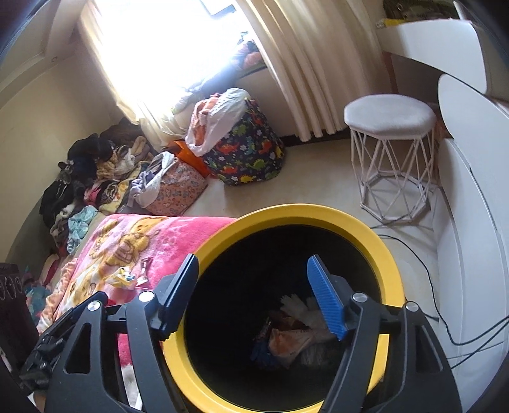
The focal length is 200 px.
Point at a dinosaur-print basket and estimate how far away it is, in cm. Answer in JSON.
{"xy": [250, 154], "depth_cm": 114.0}
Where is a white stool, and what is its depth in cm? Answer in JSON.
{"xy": [386, 118], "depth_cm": 44.9}
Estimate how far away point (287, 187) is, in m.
1.16
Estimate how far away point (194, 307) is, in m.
0.23
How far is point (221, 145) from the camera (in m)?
1.09
